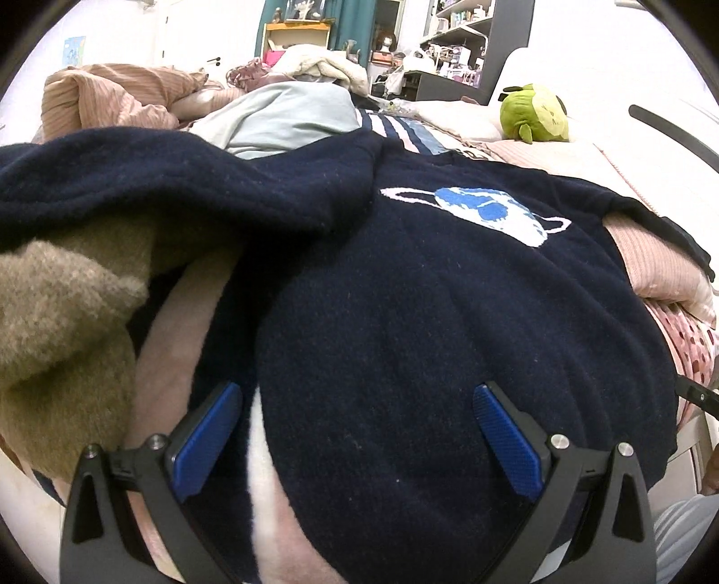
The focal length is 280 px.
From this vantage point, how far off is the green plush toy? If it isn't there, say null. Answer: 52.0cm
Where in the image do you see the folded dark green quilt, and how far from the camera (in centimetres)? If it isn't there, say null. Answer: null
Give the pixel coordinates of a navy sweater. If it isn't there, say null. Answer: (405, 315)
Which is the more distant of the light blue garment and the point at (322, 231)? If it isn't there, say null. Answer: The light blue garment
